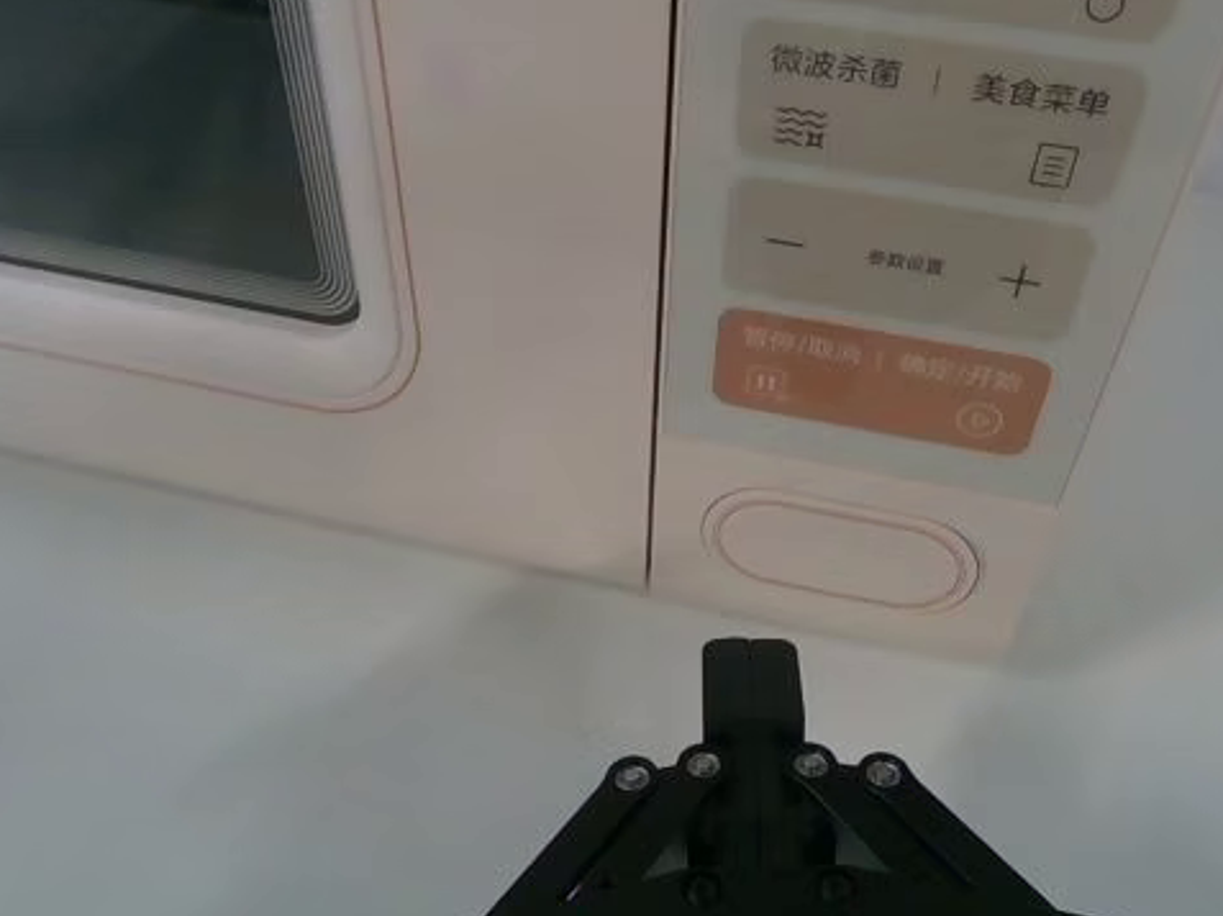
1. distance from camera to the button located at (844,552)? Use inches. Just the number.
8.2
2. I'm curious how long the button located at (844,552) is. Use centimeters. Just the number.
5.6
